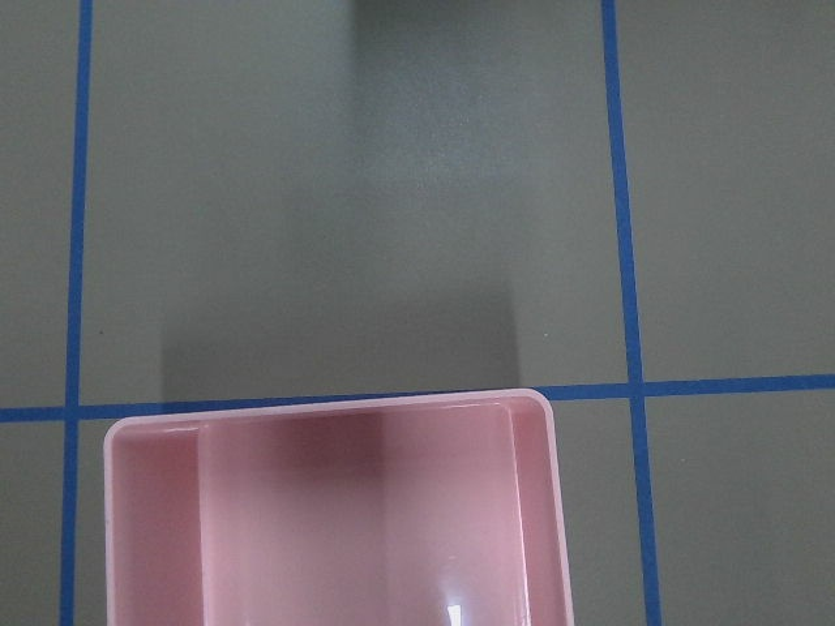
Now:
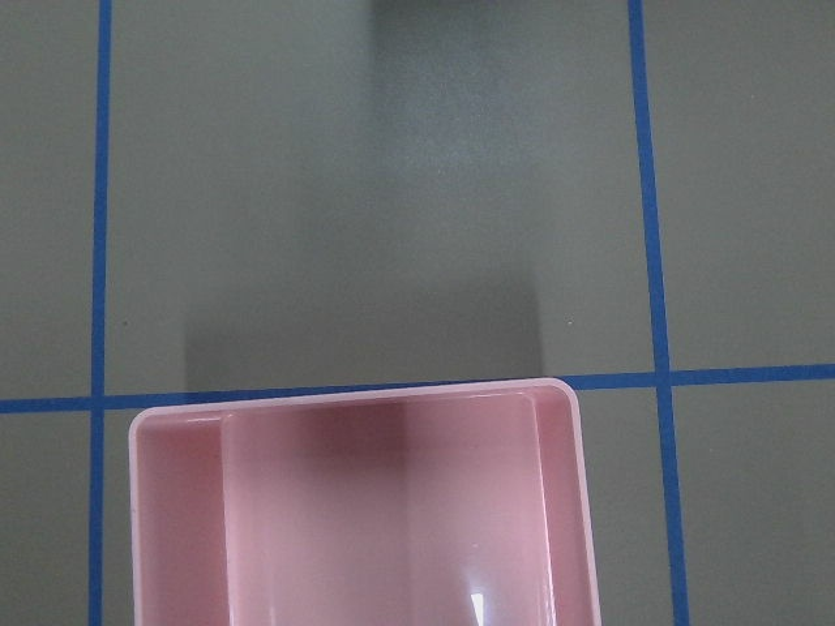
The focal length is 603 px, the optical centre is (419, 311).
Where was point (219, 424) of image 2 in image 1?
[196, 434]
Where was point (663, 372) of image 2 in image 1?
[636, 383]
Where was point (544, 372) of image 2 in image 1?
[521, 382]
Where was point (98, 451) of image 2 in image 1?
[72, 462]
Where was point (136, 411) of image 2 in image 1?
[111, 421]
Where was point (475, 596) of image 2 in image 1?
[452, 608]
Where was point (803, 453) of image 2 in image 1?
[771, 462]
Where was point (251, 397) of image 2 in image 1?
[228, 407]
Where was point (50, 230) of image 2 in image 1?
[25, 238]
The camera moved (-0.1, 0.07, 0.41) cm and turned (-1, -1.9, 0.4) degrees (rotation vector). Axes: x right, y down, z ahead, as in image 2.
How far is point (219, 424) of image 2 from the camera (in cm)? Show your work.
Match in image 1: (196, 434)
Lens distortion: small
With the camera's turn undone = (196, 434) rotated by (1, 1.9, -0.4) degrees = (220, 423)
Disparity in x = 220 - 219 = 1 px, too small to triangulate
Depth ≈ 43.1 cm
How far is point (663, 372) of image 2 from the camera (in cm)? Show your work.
Match in image 1: (636, 383)
Lens distortion: small
With the camera's turn undone = (636, 383) rotated by (1, 1.9, -0.4) degrees = (659, 372)
Disparity in x = 659 - 663 = -4 px, too small to triangulate
Depth ≈ 41.6 cm
